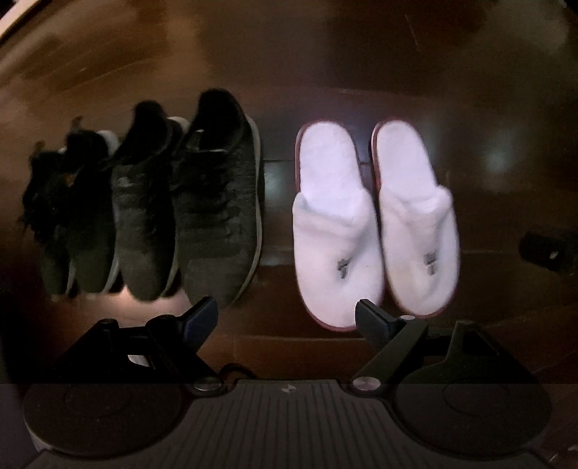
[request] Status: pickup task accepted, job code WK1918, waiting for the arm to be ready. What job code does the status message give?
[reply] The job code is WK1918.
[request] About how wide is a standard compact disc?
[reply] A standard compact disc is about 12 centimetres across.
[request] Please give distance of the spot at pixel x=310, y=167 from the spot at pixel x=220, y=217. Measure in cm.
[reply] 13.3 centimetres
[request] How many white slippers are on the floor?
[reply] Two.
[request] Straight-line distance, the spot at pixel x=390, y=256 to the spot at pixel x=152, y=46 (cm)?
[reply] 59.7 centimetres
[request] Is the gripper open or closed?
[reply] It is open.
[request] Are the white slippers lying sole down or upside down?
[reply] The white slippers are lying sole down on the floor.
